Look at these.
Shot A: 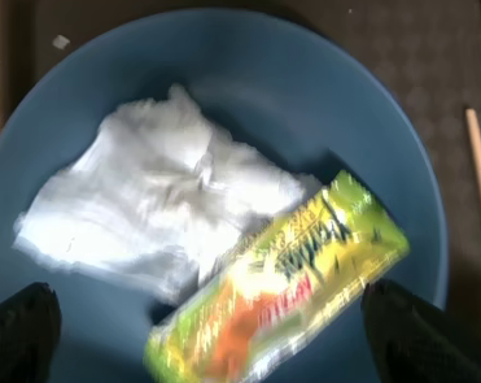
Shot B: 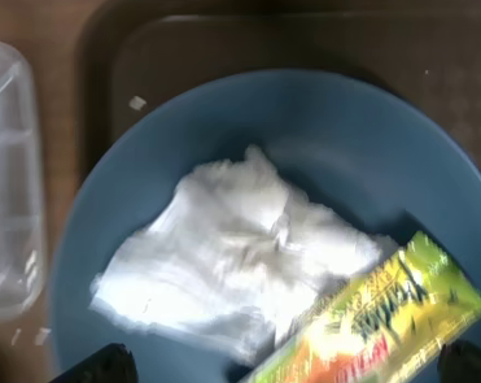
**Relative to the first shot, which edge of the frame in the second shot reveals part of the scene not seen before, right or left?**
Left

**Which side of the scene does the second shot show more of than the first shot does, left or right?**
Left

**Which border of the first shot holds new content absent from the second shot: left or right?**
Right

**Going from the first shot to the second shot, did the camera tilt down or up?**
Up

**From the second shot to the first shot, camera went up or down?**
Down

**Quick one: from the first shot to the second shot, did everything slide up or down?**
Down

